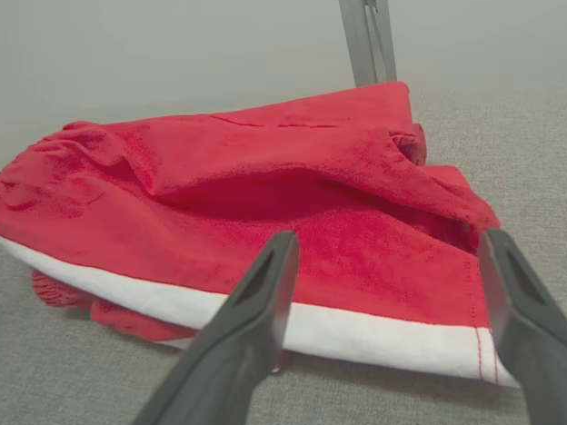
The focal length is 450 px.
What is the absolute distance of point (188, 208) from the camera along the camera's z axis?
0.261m

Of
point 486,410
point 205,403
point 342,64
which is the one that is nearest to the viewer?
point 205,403

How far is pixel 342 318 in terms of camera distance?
6.63 inches

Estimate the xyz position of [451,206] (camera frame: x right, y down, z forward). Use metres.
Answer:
(0.074, -0.003, 0.189)

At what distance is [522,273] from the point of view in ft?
0.273

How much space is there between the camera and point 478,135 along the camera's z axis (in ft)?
0.991

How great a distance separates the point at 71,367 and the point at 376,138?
179 mm

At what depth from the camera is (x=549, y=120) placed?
0.980ft

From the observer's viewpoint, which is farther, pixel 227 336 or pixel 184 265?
pixel 184 265

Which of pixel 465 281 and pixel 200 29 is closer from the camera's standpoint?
pixel 465 281

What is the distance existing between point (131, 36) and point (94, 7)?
0.071 m

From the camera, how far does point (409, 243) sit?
0.186 m

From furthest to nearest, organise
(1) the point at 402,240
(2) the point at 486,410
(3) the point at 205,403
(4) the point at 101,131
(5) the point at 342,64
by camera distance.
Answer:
(5) the point at 342,64, (4) the point at 101,131, (1) the point at 402,240, (2) the point at 486,410, (3) the point at 205,403

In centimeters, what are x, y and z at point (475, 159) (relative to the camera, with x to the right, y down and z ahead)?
(12.5, -3.6, 27.7)

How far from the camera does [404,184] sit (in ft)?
0.626

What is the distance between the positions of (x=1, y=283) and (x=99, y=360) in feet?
0.375

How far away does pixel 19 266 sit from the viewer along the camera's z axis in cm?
31.9

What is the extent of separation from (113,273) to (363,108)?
0.467 feet

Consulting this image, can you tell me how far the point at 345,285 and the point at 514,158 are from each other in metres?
0.159

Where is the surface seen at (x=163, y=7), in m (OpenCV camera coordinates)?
(-0.197, -0.344, 0.799)

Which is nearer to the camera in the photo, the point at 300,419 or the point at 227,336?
the point at 227,336

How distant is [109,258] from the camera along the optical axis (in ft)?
0.757

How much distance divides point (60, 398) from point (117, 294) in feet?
0.183
